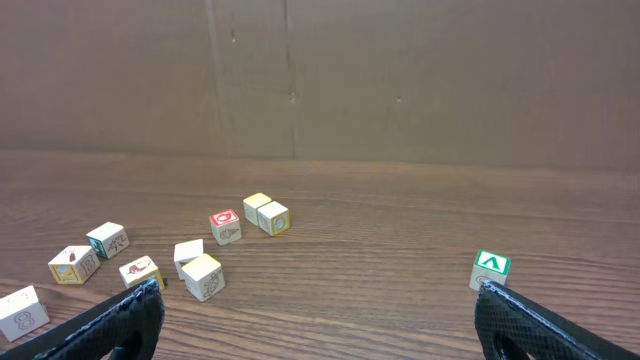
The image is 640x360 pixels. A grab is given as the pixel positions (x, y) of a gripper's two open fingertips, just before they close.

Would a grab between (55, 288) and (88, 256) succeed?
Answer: Yes

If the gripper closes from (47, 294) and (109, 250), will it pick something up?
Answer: No

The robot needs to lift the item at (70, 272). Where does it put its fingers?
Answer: [[44, 277], [110, 265]]

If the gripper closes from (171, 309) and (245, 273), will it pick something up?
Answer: Yes

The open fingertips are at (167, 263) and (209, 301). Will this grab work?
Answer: Yes

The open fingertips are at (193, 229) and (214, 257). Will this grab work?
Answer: No

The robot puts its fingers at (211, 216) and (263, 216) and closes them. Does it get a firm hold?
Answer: No

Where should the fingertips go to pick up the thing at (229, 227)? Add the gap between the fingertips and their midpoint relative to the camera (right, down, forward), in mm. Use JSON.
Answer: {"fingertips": [[206, 240], [246, 226]], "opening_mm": 54, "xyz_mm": [-118, 71, 423]}

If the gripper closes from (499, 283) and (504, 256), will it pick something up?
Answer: No

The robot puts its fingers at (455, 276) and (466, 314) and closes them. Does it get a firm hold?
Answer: No

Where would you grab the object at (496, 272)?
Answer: [[461, 271], [515, 291]]

